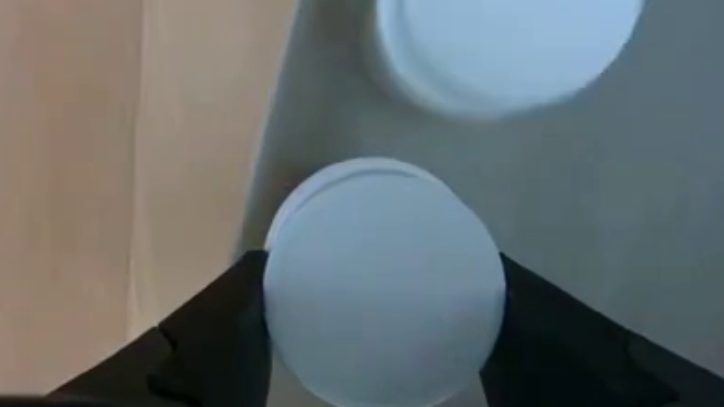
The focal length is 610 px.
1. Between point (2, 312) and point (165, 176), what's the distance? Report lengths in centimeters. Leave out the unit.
6.6
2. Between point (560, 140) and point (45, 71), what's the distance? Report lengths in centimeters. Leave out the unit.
15.0
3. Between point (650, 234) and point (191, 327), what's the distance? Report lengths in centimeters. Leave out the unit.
14.7
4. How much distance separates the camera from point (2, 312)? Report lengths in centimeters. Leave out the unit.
17.6
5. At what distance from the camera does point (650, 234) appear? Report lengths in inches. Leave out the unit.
7.1
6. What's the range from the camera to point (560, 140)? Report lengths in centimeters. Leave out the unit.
17.3
